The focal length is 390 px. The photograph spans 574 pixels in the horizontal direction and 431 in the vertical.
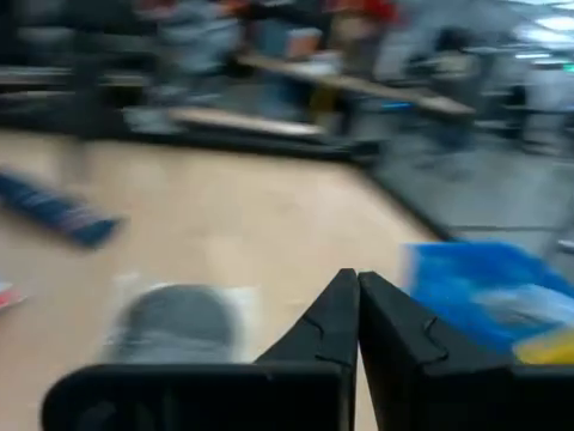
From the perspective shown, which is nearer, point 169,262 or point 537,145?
point 169,262

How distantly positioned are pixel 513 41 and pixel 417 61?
2.960 ft

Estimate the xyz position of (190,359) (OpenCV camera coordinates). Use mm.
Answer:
(-58, 88, 242)

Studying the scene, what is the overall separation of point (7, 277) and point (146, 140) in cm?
27.8

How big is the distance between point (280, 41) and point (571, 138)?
2.529 meters

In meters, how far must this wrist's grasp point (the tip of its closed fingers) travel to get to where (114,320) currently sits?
0.202

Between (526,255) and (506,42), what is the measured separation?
3315 millimetres

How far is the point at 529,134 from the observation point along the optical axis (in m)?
3.155

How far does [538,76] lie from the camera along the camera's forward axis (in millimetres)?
3013

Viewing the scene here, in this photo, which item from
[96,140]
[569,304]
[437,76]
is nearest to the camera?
[569,304]

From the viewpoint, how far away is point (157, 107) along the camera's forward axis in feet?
1.713

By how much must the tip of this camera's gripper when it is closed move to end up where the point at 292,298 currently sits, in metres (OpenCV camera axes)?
(-0.014, 0.049, 0.213)

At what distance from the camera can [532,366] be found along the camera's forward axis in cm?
3.4

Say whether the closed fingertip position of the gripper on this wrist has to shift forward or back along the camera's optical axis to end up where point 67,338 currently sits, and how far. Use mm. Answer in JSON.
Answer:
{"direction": "forward", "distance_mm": 128}

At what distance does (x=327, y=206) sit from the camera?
497 mm

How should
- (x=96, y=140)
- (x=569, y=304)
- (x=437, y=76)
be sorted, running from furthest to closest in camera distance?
1. (x=437, y=76)
2. (x=96, y=140)
3. (x=569, y=304)

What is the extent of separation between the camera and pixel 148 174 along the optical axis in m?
0.440

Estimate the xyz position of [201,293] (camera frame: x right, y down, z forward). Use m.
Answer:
(-0.063, 0.059, 0.296)

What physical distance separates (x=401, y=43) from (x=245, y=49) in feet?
3.810

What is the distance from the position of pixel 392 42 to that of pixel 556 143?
170.5 centimetres

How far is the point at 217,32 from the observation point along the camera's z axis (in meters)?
1.965

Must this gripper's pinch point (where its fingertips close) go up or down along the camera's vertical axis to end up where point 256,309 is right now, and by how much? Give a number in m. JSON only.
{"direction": "down", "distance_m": 0.052}

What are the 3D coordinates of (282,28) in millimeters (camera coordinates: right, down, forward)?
(-19, -982, 2051)

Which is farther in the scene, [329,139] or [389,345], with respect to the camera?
[329,139]

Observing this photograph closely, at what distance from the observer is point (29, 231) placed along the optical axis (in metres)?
0.309

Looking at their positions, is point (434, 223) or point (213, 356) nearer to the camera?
point (213, 356)

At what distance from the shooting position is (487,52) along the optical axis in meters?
2.941
